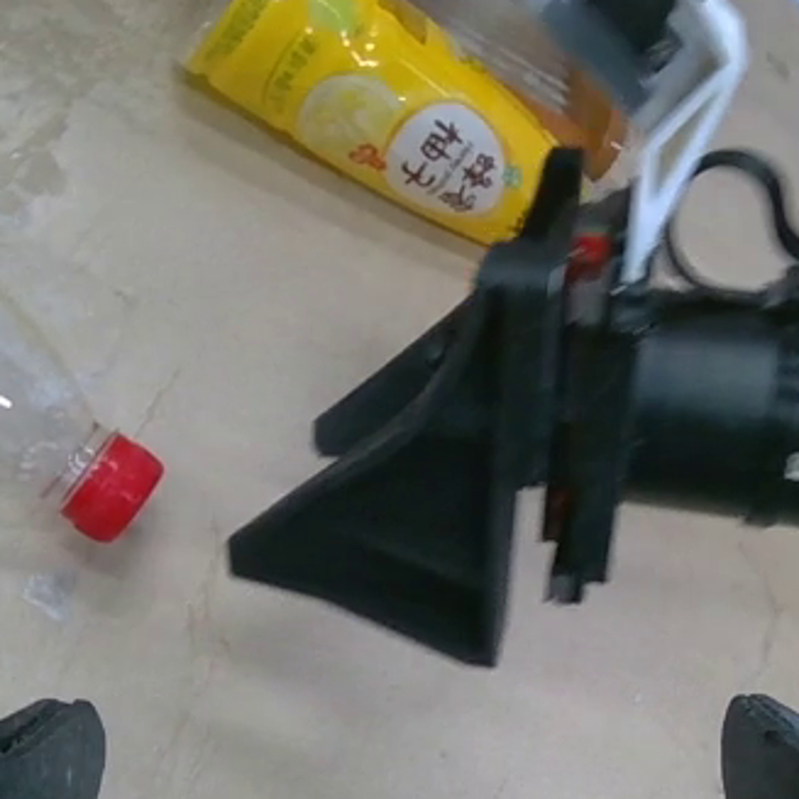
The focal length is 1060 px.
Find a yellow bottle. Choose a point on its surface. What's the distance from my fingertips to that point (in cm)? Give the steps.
Where the fingertips would meet: pixel (407, 721), depth ≈ 14.8 cm
Yellow bottle: pixel (326, 57), depth ≈ 38.4 cm
Forward = object depth - fingertip depth = 38.4 - 14.8 = 23.6 cm
Right of the fingertips ≈ -4.2 cm
Down from the fingertips ≈ -20.5 cm
Total distance = sqrt(forward^2 + right^2 + down^2) = sqrt(23.6^2 + (-4.2)^2 + (-20.5)^2) = 31.5 cm
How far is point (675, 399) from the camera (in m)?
0.246
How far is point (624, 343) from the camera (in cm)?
23.0
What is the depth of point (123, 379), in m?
0.370
